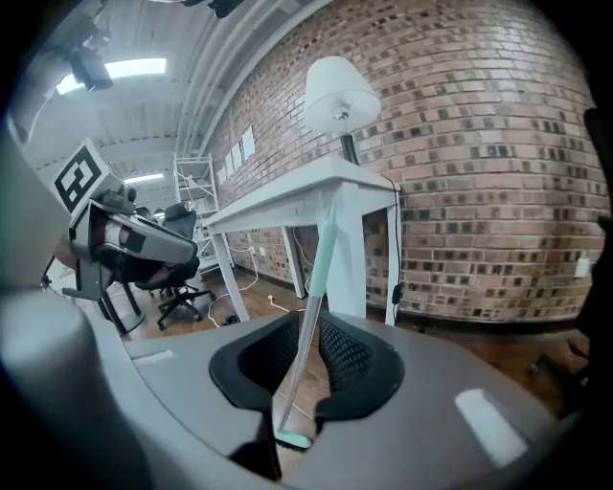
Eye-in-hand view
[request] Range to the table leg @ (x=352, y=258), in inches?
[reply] 7.2
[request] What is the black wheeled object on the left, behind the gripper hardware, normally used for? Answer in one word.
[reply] Sitting
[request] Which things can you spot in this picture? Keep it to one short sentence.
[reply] I can see a white table with a lamp on it, a long-handled tool with pale green parts, a black office chair, a shelving rack, a black-and-white square marker and black gripper fingers.
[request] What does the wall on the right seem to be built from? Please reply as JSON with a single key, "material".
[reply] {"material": "brick"}
